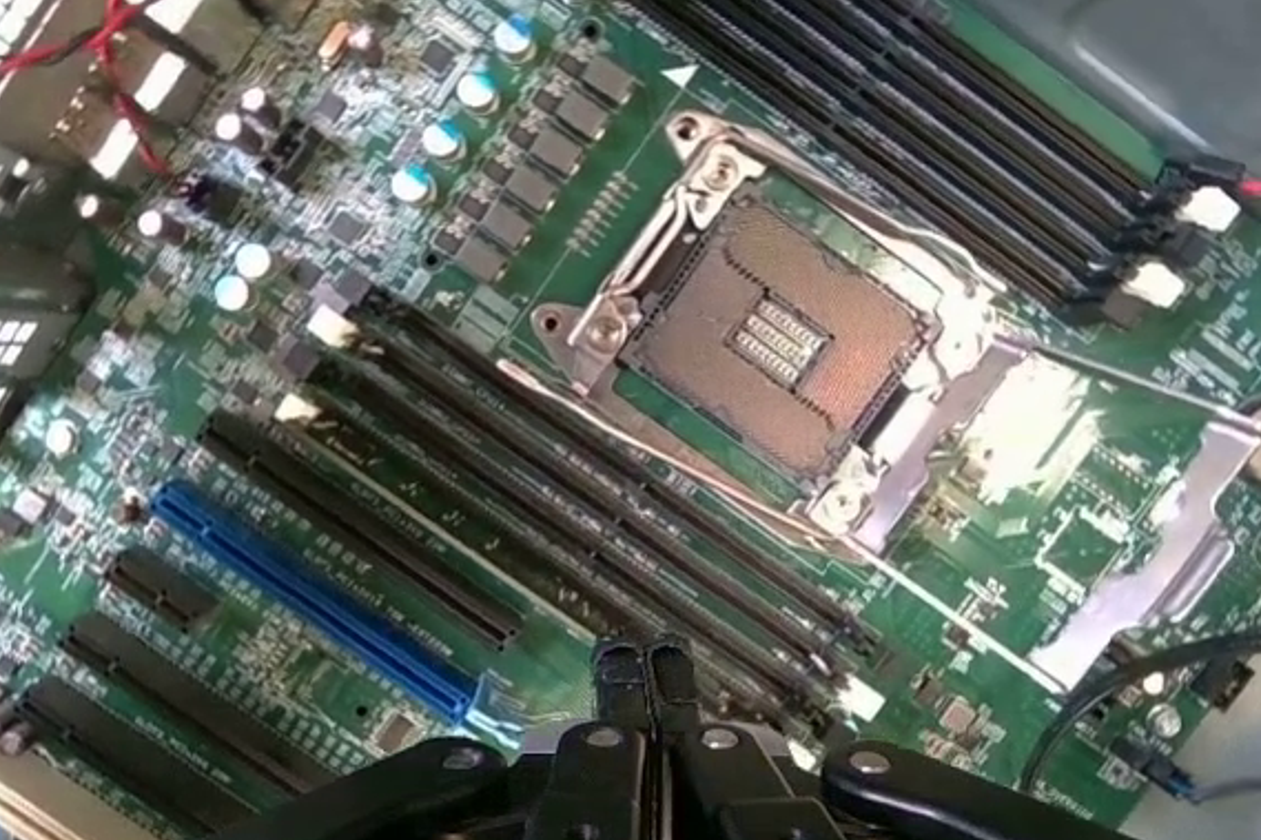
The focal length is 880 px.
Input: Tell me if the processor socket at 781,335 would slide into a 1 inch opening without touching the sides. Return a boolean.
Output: False
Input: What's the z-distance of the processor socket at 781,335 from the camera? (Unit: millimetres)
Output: 210 millimetres.
